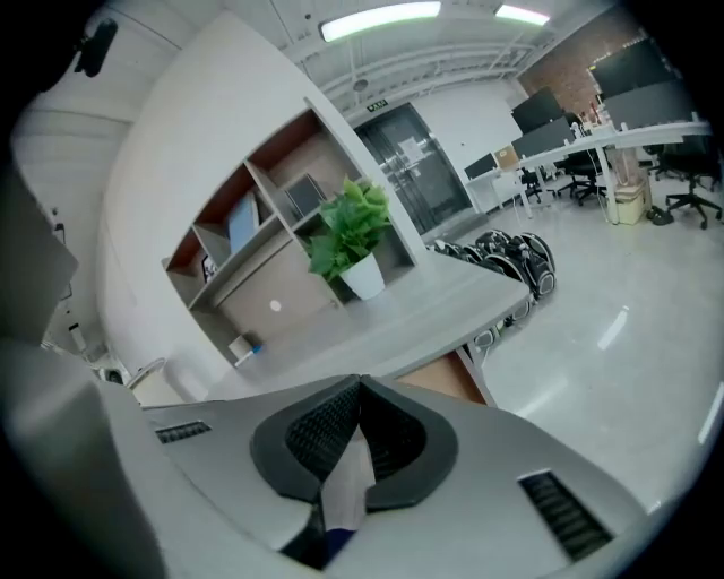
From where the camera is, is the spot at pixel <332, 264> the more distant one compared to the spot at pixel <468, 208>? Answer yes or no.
no
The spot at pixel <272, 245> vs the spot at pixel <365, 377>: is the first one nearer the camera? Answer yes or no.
no
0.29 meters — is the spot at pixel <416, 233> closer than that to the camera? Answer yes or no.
no
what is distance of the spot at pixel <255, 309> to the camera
approximately 0.684 meters
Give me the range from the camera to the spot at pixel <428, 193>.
approximately 2.735 meters
